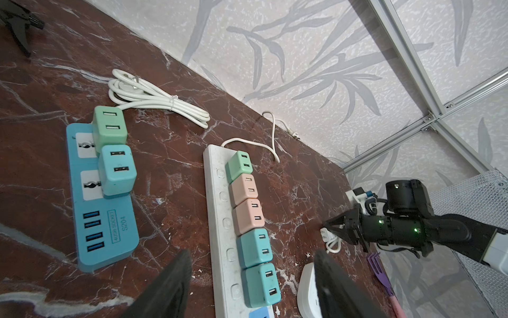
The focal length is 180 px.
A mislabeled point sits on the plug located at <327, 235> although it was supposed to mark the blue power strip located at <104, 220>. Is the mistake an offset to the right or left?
right
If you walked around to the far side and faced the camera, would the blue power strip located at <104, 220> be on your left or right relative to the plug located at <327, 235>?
right
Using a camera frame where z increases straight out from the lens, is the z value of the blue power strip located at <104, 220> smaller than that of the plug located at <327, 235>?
yes
